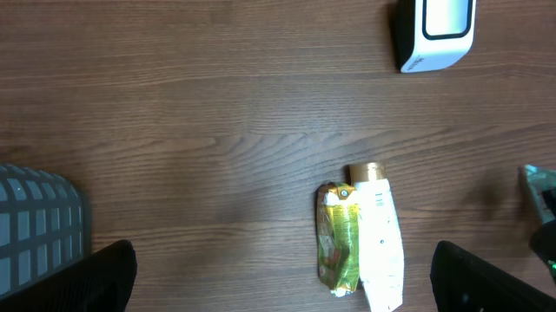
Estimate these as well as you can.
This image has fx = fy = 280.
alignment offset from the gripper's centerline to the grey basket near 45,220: 0.234 m left, 0.109 m down
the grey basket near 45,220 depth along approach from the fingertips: 0.152 m
